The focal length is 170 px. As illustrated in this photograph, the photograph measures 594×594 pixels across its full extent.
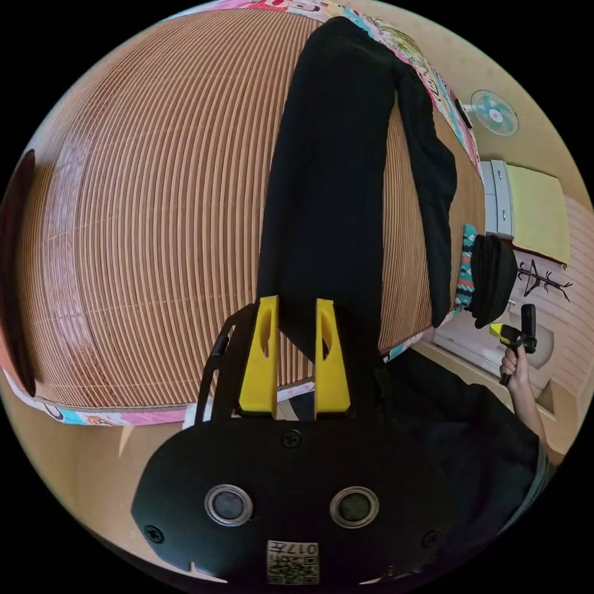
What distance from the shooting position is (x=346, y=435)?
0.047 metres

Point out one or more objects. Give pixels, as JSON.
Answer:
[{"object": "pants", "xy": [328, 185]}]

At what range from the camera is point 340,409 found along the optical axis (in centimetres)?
6.1

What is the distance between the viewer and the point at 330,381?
0.072m

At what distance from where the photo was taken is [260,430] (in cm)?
4.8

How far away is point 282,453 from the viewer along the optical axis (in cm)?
4.2

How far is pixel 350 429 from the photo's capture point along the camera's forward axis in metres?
0.049

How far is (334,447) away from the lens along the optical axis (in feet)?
0.144

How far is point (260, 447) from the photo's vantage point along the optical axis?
1.72 inches
